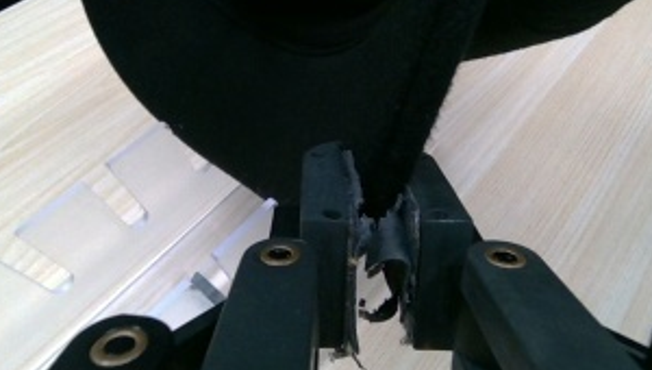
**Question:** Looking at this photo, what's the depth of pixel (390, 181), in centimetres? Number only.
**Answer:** 8.8

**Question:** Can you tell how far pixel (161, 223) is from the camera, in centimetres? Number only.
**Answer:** 22.3

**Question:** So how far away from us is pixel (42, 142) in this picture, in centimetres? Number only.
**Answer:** 29.3

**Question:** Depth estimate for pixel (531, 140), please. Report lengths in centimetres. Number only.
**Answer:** 25.8

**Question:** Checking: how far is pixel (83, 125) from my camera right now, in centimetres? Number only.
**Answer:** 30.0

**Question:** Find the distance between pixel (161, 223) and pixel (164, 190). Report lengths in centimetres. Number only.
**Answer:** 1.8

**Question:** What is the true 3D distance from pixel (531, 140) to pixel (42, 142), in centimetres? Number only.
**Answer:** 29.3

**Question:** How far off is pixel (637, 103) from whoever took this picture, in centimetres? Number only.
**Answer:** 26.7

